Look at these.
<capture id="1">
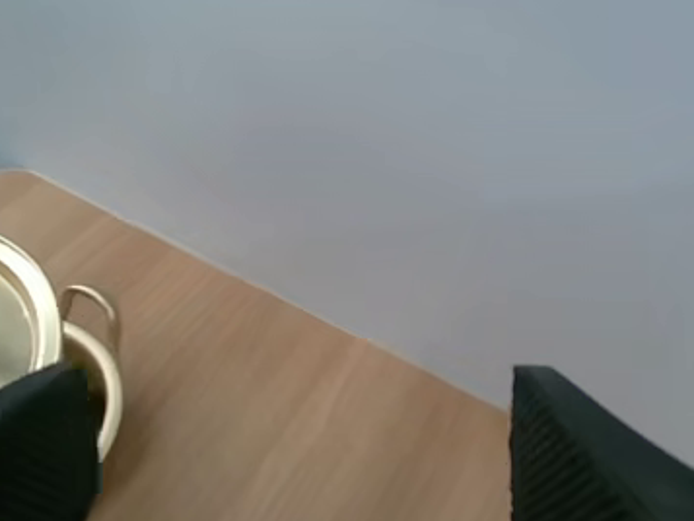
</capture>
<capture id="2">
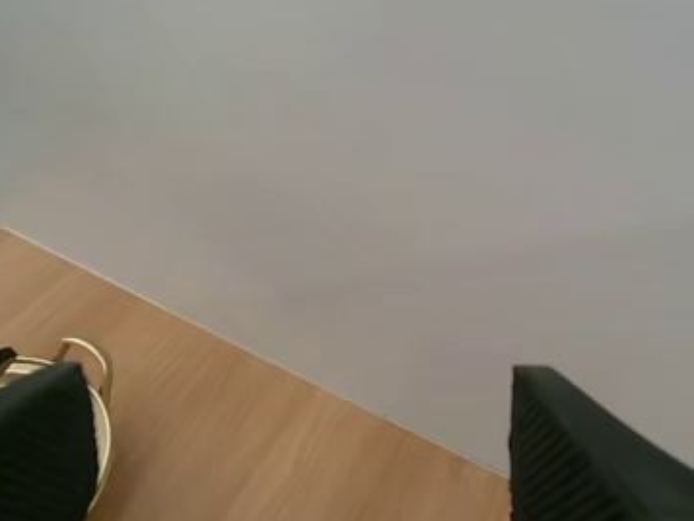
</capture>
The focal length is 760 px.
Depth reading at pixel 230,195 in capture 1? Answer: about 23.7 inches
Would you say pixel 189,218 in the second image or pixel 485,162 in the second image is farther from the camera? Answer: pixel 189,218 in the second image
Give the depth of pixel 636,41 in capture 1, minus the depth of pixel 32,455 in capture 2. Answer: 9.1 inches
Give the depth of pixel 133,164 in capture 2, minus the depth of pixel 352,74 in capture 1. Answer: 6.8 inches
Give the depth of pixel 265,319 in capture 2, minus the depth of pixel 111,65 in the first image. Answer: 3.7 inches
